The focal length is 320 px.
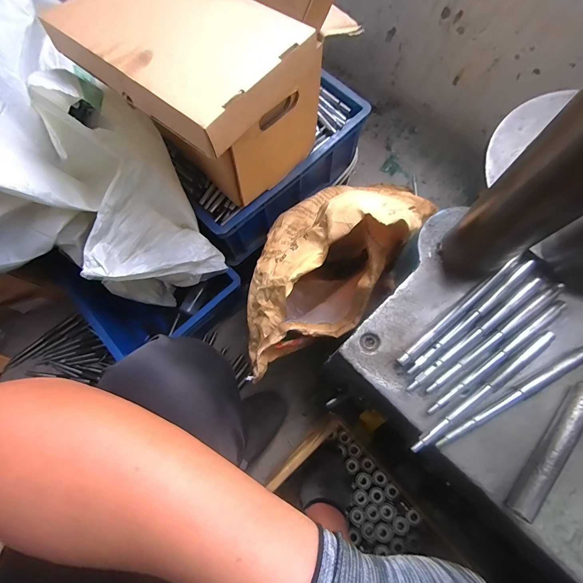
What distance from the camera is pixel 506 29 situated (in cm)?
66.8

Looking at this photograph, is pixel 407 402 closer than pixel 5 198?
Yes

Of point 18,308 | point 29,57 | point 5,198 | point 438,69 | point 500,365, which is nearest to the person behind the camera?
point 500,365

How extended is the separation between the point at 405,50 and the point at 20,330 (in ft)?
4.006

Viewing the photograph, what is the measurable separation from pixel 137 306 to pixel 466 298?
0.848 m

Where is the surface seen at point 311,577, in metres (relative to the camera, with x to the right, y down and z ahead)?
(0.011, 0.151, 0.169)

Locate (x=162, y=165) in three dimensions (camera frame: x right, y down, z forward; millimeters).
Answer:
(-215, -210, 531)

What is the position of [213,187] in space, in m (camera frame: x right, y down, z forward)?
(-0.146, -0.195, 0.600)

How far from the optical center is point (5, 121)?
48.0 cm

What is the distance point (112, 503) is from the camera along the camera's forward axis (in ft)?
0.609

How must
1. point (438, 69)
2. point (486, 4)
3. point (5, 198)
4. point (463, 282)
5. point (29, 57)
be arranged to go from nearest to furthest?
point (463, 282) < point (5, 198) < point (29, 57) < point (486, 4) < point (438, 69)

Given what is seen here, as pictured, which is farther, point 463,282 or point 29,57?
point 29,57

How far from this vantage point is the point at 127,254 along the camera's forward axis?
538 mm

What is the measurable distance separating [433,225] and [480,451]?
24.6 cm

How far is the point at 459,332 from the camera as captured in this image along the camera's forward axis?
336 mm

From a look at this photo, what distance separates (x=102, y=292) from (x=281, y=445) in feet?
1.984

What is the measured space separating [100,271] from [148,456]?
0.399 m

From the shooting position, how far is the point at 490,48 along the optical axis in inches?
28.14

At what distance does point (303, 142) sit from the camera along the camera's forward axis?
564mm

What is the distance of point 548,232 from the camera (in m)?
0.271

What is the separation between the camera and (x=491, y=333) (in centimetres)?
33.4

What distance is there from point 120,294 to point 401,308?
0.561m

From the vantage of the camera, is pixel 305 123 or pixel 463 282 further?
pixel 305 123
